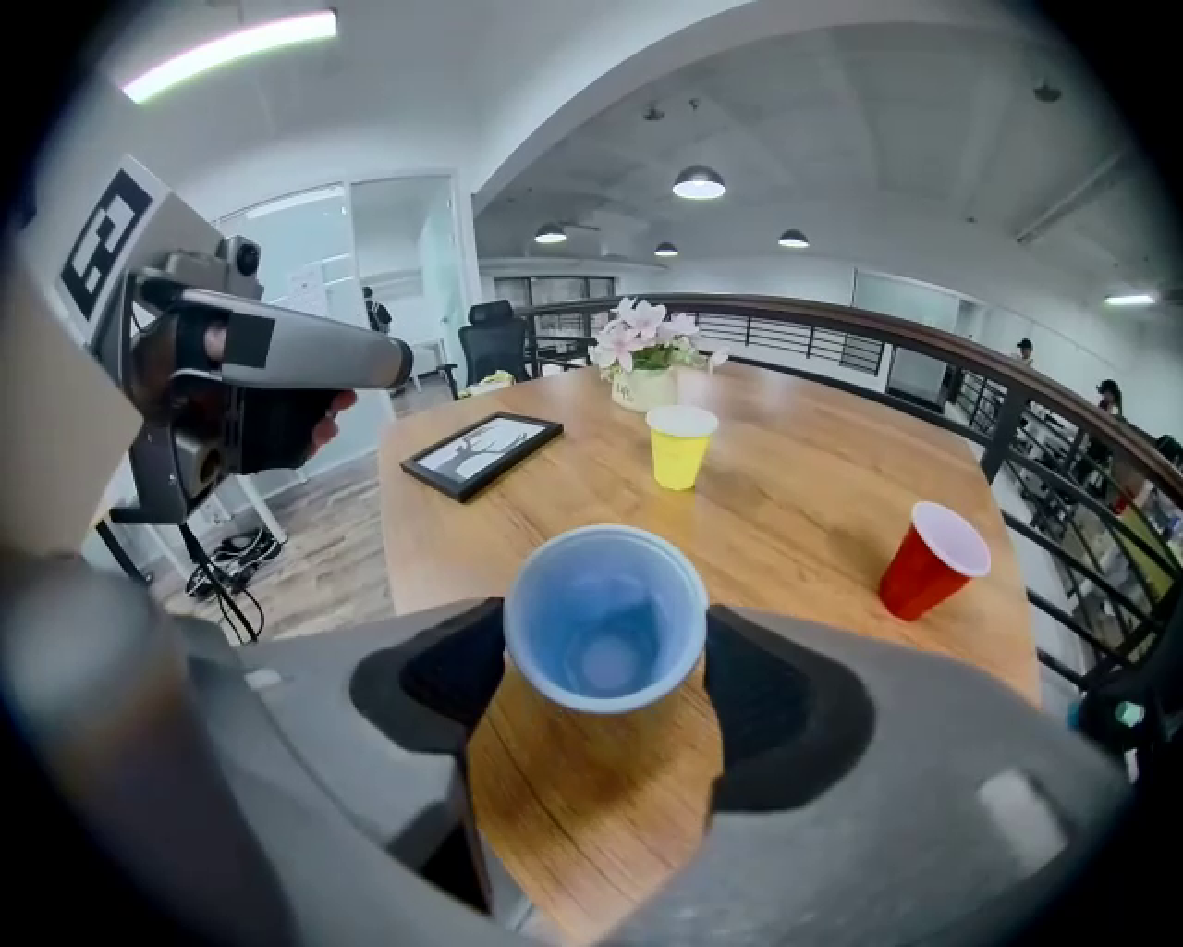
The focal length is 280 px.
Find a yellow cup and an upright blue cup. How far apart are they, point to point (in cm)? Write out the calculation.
Yellow cup: at (679, 442), depth ≈ 26.9 cm
Upright blue cup: at (605, 624), depth ≈ 11.0 cm
Offset in the image plane ≈ 11.9 cm
Depth offset = 26.9 − 11.0 = 15.9 cm
Distance = √(offset in the image plane² + depth offset²) = √(11.9² + 15.9²) = 19.9 cm
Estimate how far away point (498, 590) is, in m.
0.210
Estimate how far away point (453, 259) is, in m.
2.189
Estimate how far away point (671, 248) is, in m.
4.880
